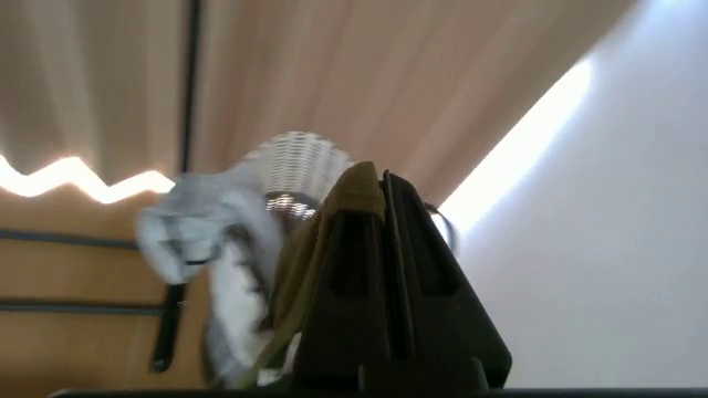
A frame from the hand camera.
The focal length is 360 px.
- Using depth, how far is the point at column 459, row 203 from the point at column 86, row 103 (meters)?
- 0.958 meters
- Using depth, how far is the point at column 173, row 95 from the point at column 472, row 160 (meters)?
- 0.794 meters
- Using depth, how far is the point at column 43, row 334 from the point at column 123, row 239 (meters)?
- 0.226 meters
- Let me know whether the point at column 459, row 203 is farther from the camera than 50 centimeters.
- Yes
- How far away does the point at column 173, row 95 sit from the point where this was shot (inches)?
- 31.0 inches
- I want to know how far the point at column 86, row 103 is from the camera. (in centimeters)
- 76.6 centimeters
